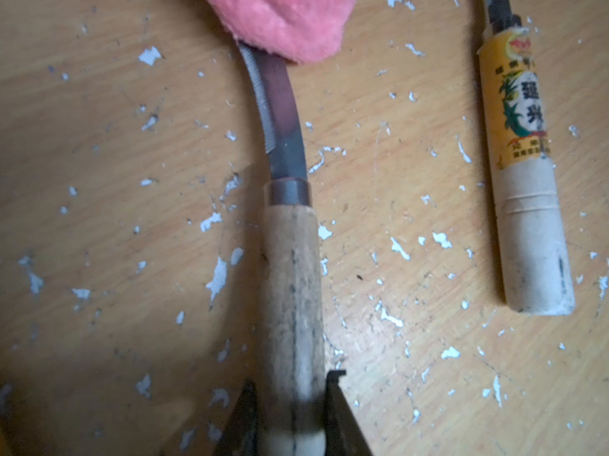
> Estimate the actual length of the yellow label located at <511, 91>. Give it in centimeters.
I'd put the yellow label located at <511, 91> at 6.2 cm.
